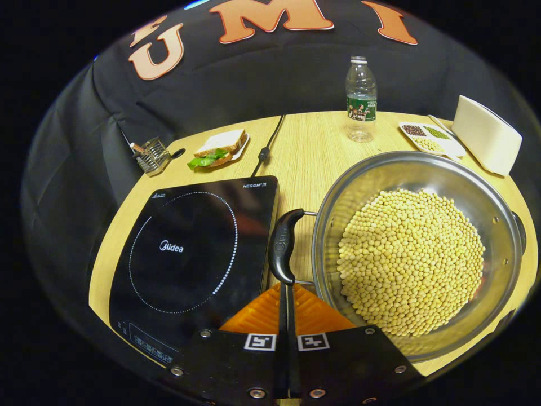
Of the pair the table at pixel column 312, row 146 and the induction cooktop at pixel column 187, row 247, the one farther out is the table.
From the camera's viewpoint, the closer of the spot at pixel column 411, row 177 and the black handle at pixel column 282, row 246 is the black handle at pixel column 282, row 246.
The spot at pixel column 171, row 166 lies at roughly 457 millimetres from the camera.
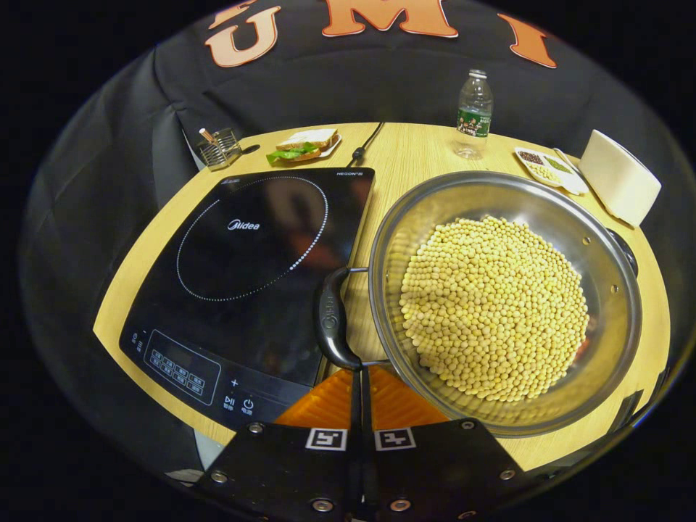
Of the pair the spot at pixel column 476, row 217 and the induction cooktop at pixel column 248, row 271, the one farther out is the spot at pixel column 476, row 217.
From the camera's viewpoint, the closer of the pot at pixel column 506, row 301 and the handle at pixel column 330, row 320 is the handle.
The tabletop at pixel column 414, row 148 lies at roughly 408 millimetres from the camera.
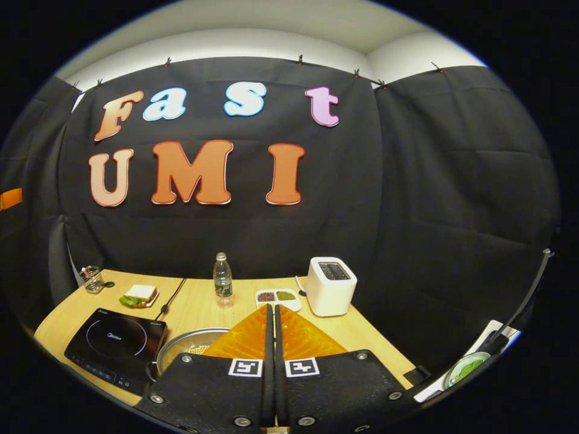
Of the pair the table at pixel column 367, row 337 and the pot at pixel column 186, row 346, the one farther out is the table.
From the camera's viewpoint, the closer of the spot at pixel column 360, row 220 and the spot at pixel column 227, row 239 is the spot at pixel column 227, row 239.
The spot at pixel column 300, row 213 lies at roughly 884 millimetres from the camera.
